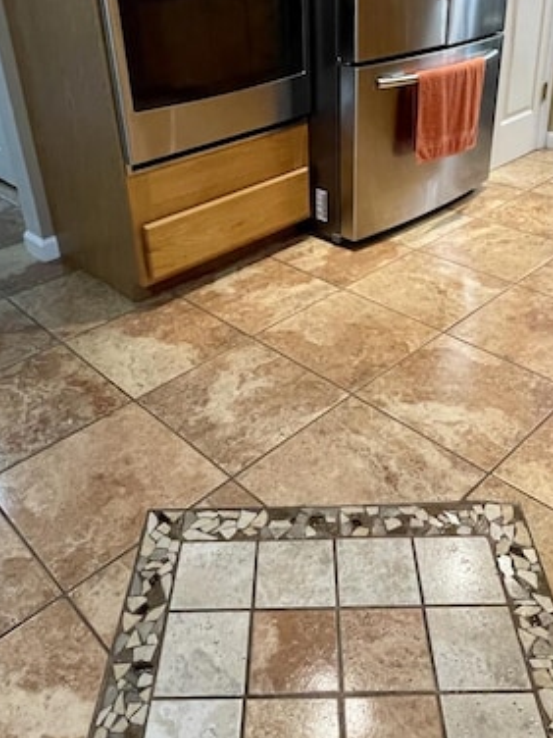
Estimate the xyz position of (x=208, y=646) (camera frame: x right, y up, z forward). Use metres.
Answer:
(-0.12, -0.47, 1.29)

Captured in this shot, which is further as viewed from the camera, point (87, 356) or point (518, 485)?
point (87, 356)

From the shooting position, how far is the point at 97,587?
4.61 feet

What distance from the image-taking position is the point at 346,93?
2210mm

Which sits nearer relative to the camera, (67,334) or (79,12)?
(79,12)

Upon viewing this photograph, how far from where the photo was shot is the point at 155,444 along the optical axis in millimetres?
1721

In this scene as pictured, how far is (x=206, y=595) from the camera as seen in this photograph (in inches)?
54.1

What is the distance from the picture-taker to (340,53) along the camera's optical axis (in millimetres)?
2160

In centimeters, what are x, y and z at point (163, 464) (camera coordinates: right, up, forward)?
(-26, -21, 167)

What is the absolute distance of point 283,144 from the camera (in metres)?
2.33

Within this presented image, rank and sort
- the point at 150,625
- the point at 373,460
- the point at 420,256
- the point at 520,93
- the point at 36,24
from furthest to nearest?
the point at 520,93, the point at 420,256, the point at 36,24, the point at 373,460, the point at 150,625

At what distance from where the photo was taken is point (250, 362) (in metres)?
1.98

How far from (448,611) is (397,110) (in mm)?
1702

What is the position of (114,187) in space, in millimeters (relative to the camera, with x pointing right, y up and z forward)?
(-494, 569, 2059)

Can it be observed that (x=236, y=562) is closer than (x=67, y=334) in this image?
Yes

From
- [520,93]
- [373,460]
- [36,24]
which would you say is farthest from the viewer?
[520,93]

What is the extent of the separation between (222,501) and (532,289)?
1318mm

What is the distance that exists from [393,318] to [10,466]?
1.16 m

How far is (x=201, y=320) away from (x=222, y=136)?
59cm

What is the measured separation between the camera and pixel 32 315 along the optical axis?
2.27m

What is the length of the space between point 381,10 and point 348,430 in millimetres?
1392

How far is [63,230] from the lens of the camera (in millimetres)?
2511

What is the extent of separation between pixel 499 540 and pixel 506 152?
2.40 m
